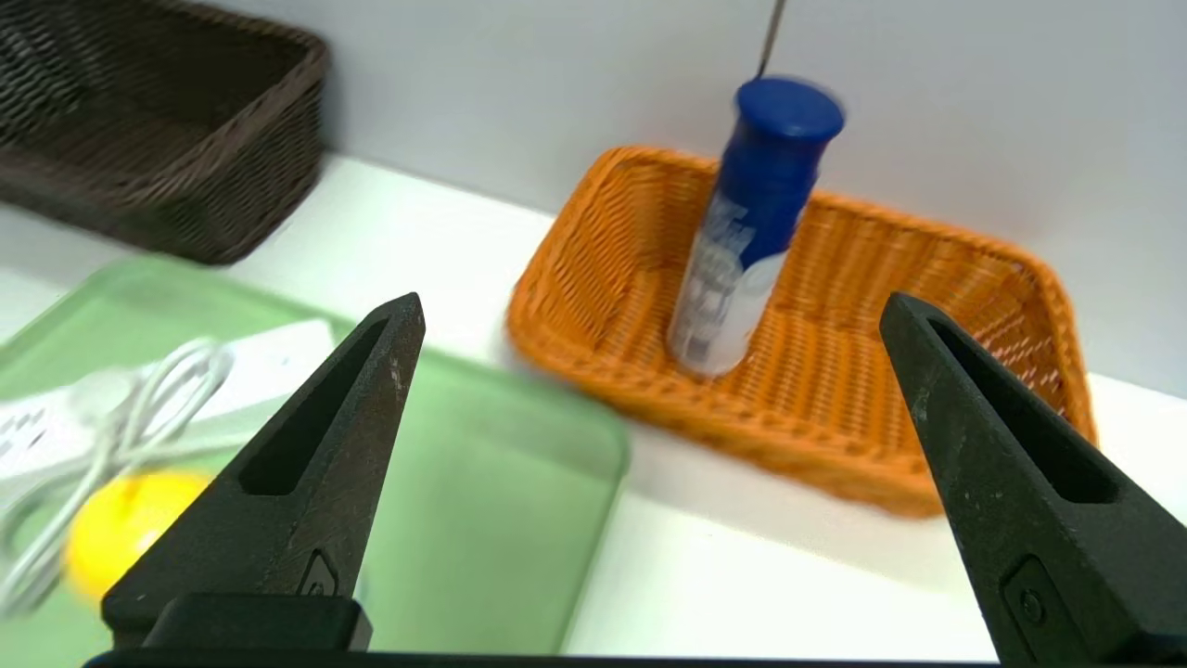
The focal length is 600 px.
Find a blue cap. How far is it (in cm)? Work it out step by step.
Pixel: (789, 109)
Edge pixels: (736, 99), (844, 119)
Size in the image = sqrt((844 - 736)^2 + (119 - 99)^2) = 110 px
Real size ≈ 4.6 cm
Depth = focal length * real size / size in the image = 600 * 4.6 / 110 = 25.1 cm
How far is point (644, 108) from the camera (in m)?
0.40
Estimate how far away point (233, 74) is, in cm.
47.5
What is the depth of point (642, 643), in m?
0.29
